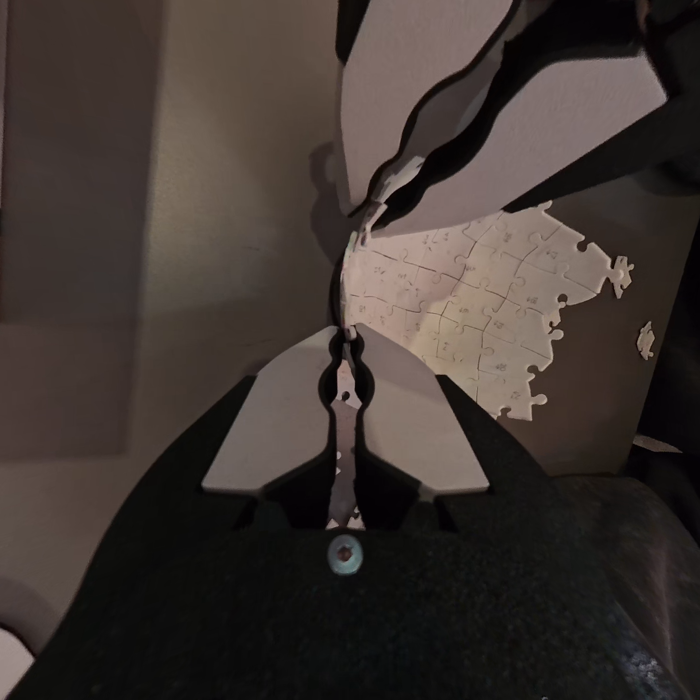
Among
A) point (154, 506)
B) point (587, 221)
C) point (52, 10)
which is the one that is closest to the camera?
point (154, 506)

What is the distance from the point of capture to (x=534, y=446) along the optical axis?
0.274m

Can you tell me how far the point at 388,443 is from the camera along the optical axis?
0.239 ft

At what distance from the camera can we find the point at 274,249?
157mm

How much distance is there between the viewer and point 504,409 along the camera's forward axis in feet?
0.565

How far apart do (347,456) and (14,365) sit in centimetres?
16.9

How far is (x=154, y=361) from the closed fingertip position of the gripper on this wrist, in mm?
95

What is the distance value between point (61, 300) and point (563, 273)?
0.238 m

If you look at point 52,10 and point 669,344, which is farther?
point 669,344

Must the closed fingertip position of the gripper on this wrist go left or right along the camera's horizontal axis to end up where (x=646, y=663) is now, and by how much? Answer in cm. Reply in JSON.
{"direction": "right", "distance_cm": 4.3}

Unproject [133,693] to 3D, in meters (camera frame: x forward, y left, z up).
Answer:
(0.036, 0.027, -0.043)

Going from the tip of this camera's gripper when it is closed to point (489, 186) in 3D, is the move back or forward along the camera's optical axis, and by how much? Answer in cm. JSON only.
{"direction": "back", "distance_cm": 5.3}

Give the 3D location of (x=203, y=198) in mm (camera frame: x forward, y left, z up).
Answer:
(140, 70, 72)

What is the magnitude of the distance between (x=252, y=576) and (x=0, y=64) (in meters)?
0.189

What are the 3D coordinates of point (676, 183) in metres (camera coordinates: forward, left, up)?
(0.295, -0.328, 0.167)

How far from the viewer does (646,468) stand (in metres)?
0.339

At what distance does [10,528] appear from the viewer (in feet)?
0.431

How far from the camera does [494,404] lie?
6.58 inches

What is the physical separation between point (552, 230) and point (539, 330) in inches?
2.08

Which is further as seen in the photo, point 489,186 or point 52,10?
point 52,10

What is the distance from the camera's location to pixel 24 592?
0.137 metres

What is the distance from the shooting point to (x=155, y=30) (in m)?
0.123

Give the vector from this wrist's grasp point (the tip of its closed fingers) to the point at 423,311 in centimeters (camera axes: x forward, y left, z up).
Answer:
(4.6, -4.8, 1.5)

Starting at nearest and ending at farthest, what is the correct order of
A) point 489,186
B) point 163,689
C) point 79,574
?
point 163,689
point 489,186
point 79,574

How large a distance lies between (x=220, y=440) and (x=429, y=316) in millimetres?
150

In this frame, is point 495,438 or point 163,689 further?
point 495,438

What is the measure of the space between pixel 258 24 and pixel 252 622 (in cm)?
21.5
